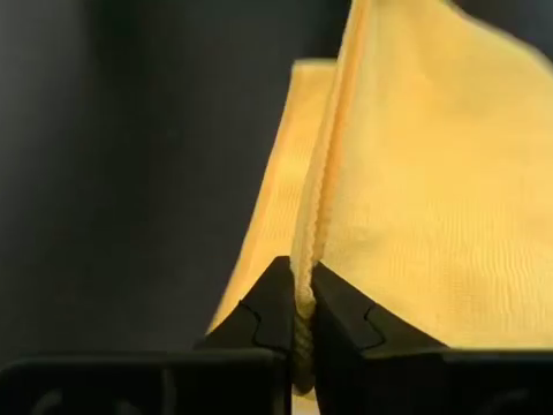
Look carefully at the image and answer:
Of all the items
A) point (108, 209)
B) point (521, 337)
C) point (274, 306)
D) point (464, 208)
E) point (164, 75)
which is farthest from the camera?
point (164, 75)

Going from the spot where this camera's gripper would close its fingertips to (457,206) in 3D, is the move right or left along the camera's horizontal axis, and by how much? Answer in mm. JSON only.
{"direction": "right", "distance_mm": 76}

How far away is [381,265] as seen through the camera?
0.152m

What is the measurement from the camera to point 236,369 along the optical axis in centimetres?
3.5

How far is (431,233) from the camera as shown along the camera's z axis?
0.162 metres

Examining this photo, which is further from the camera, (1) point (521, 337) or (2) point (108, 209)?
(2) point (108, 209)

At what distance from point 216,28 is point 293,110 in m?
0.105

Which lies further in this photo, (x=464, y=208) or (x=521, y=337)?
(x=464, y=208)

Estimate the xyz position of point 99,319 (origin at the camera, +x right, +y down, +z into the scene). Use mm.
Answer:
(-86, 54, 176)

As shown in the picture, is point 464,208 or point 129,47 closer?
point 464,208

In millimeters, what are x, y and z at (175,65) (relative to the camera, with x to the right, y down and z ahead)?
(-70, -99, 257)

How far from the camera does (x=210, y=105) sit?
0.237m

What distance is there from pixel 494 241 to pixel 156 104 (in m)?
0.206

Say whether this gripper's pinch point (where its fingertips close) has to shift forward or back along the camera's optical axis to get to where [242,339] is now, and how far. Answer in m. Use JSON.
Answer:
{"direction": "back", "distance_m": 0.049}

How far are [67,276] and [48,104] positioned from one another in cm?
13.1

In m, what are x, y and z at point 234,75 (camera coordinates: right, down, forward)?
(-0.028, -0.088, 0.248)

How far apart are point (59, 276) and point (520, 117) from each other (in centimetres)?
25.5

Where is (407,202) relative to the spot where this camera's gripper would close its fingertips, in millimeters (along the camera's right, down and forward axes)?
(52, -23, 59)

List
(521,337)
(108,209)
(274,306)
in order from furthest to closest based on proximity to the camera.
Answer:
(108,209)
(521,337)
(274,306)

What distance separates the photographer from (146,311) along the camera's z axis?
0.177 metres

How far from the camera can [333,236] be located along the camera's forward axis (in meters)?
0.152

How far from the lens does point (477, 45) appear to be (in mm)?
216

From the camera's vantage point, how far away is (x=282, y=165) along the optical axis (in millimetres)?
199

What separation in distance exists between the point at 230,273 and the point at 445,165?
0.379 feet

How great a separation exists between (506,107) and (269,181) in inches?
5.17

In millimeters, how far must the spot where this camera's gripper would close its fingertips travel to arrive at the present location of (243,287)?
67

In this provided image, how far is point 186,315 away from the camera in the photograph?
0.175m
